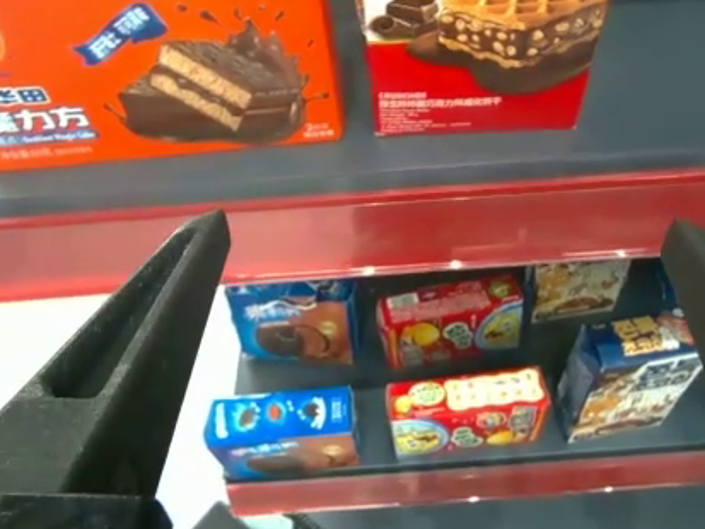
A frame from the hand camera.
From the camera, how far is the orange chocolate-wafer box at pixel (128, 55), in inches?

9.0

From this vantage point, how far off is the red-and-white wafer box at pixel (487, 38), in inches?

8.7

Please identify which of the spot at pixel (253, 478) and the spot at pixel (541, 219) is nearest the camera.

spot at pixel (541, 219)

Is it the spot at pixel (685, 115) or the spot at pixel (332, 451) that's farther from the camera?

spot at pixel (332, 451)

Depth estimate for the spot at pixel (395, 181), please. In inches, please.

9.7

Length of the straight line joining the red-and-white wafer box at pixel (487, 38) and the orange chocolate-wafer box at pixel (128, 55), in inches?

5.6

